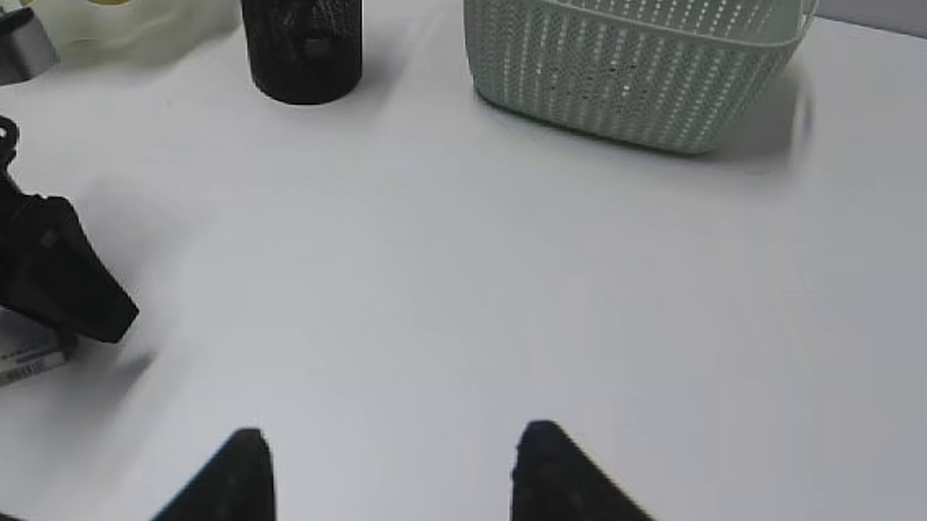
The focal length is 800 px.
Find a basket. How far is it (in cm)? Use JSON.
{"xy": [652, 53], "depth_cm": 45.0}
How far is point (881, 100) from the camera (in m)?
0.55
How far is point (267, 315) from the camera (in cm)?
41.9
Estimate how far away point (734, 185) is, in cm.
49.2
